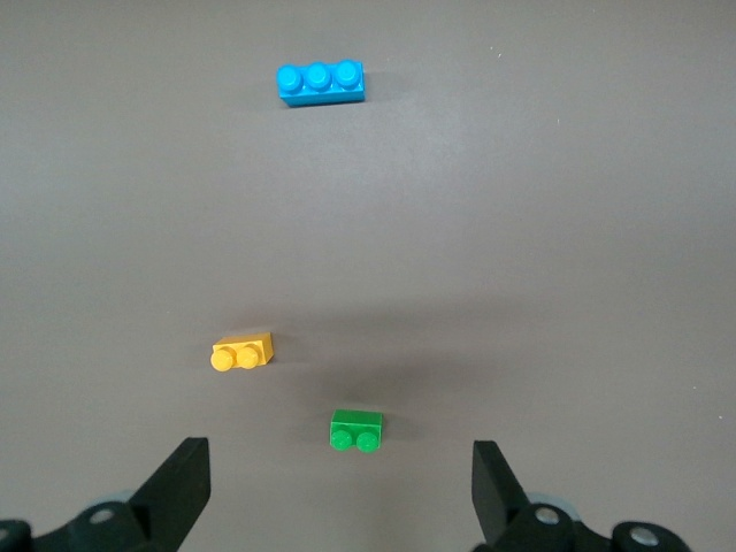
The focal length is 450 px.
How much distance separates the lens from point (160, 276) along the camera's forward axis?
563 mm

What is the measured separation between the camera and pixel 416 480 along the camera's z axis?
59.4cm

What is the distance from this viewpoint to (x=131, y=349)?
0.579 meters

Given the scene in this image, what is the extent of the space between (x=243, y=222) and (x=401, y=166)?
20.6 cm

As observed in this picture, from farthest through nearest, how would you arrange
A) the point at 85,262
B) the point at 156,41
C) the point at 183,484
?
the point at 85,262, the point at 156,41, the point at 183,484

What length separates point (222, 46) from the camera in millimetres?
519

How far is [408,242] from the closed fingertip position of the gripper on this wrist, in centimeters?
40.1

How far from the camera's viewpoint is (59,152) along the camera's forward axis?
1.781ft

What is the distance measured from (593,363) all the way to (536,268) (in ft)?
0.477

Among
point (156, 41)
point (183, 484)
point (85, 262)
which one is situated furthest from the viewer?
point (85, 262)

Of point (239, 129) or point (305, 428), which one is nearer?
point (239, 129)

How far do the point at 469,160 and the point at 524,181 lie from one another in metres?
0.071

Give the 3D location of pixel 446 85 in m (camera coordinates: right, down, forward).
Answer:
(0.088, -0.228, 0.518)

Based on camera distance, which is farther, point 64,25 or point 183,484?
point 64,25

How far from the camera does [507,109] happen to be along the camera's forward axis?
20.45 inches

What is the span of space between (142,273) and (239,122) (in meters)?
0.226

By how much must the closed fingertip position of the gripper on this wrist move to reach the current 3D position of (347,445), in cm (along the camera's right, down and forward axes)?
(-1.8, 13.7, 37.3)

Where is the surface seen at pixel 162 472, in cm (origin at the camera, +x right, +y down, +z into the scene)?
(-6.4, 5.8, 13.4)

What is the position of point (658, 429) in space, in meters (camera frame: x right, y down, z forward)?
(0.372, 0.193, 0.573)

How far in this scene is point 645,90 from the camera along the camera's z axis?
511 millimetres

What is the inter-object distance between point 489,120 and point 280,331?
36.3 centimetres

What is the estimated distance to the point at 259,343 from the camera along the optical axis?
1.759 feet

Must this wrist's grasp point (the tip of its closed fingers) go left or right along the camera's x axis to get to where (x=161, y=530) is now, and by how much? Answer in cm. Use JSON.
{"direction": "left", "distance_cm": 4.5}

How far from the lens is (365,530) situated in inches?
23.98

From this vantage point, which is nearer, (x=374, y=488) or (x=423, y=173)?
(x=423, y=173)

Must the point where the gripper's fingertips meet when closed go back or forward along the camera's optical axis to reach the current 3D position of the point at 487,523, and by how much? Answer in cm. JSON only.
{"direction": "back", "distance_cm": 3.0}

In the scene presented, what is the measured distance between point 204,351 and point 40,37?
0.420 meters
